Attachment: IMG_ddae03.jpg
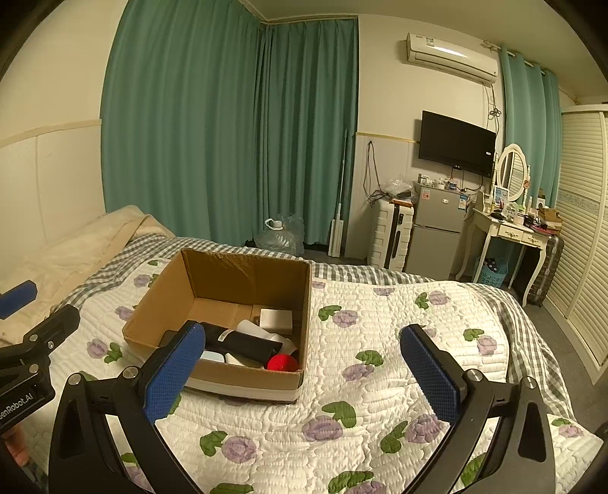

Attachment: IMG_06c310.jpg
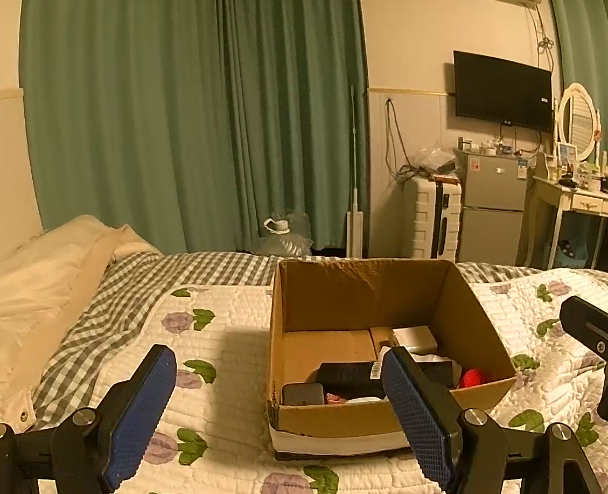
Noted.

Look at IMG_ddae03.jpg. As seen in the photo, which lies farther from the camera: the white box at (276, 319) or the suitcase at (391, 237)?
suitcase
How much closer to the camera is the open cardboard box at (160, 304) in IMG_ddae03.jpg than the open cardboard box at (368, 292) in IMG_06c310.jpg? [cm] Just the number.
11.1
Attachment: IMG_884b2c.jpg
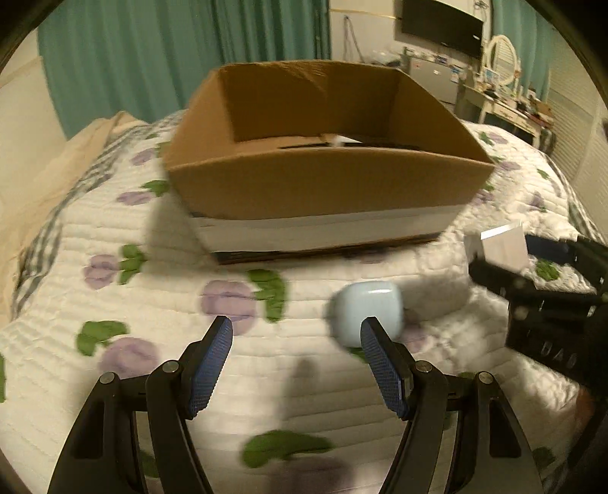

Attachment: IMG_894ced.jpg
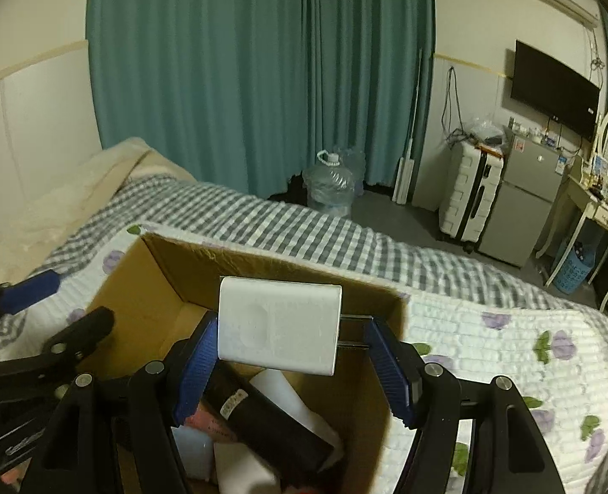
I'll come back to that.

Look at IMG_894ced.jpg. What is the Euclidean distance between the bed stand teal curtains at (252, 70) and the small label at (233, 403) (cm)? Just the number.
154.9
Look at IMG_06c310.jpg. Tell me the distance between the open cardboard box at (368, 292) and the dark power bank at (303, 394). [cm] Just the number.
15.8
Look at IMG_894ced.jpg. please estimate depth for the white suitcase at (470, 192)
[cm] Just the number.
125.8
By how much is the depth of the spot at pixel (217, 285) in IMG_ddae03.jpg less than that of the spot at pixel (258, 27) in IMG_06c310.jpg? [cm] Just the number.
153.4
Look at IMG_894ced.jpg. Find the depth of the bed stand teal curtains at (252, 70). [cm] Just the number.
121.2
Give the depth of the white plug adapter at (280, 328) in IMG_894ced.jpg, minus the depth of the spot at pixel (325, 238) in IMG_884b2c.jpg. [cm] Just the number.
-6.8
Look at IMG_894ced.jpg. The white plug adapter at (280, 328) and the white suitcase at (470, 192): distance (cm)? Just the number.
155.0
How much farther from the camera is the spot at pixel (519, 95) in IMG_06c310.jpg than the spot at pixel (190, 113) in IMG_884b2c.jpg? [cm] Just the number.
151.4
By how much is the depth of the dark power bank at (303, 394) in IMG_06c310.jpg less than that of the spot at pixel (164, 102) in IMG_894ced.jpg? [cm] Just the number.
59.9
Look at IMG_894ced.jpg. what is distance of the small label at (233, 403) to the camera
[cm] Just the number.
16.9
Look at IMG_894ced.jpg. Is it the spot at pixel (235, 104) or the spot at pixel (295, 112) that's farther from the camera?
spot at pixel (295, 112)
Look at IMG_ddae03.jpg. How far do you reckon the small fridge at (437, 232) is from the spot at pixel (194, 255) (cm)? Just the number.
169.7
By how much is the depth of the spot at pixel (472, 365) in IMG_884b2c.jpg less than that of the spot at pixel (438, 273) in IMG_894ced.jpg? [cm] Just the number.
18.1
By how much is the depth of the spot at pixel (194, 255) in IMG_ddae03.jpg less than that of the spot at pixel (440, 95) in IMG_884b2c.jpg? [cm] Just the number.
75.0
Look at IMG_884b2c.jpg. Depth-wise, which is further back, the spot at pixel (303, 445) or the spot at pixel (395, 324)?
spot at pixel (395, 324)
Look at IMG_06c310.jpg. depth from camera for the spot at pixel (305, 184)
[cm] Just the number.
227.3
